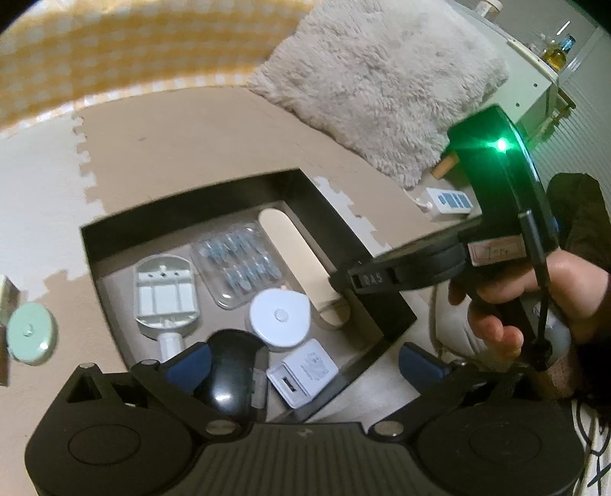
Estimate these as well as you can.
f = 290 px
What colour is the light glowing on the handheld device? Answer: Bright green.
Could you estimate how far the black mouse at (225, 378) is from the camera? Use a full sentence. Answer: Looking through the camera, the black mouse at (225, 378) is about 0.173 metres away.
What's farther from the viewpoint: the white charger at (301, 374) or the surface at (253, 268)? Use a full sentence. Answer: When the white charger at (301, 374) and the surface at (253, 268) are compared by camera distance, the farther is the surface at (253, 268).
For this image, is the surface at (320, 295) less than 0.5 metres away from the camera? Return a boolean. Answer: true
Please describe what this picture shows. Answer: The picture shows a box of assorted small items on a foam-tiled floor, with a gripper in the foreground and a hand holding a black handheld device over the box's edge.
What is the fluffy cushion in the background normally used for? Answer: It is normally used to provide comfort or support when sitting or lying down.
